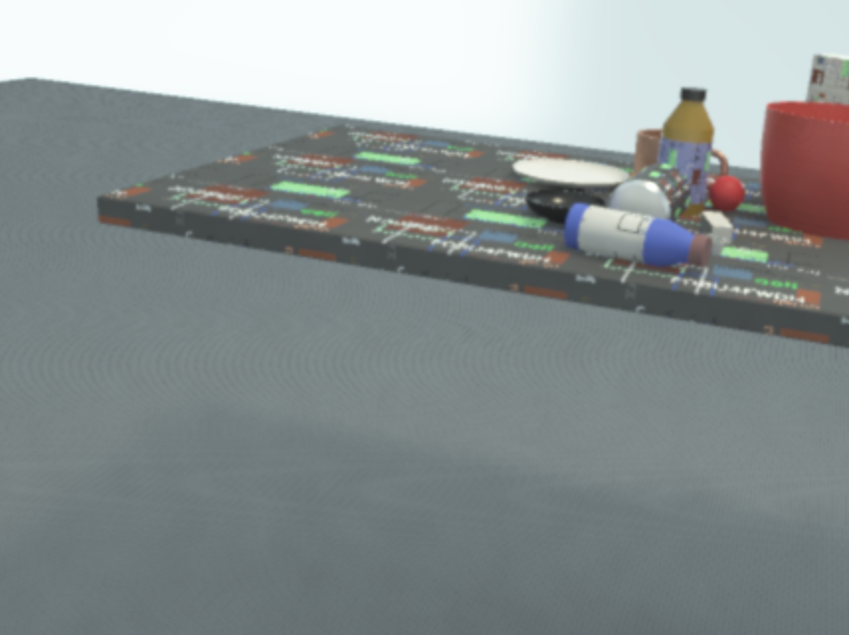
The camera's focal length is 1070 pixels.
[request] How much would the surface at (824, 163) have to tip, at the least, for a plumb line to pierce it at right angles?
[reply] about 86°
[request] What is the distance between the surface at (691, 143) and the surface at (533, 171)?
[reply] about 0.27 m
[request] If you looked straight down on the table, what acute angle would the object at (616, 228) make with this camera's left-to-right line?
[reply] about 31°
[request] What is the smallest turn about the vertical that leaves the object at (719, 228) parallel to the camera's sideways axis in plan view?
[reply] about 86°
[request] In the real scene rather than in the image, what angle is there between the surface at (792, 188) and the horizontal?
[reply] about 79°
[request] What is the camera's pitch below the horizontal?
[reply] about 19°
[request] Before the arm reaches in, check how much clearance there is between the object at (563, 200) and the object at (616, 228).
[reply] about 0.05 m
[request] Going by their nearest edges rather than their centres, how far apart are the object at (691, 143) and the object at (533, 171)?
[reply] about 0.07 m
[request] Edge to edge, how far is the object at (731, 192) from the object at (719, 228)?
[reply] about 0.07 m
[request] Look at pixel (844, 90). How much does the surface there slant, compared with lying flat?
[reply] about 90°
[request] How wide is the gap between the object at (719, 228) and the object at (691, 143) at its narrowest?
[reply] about 0.05 m
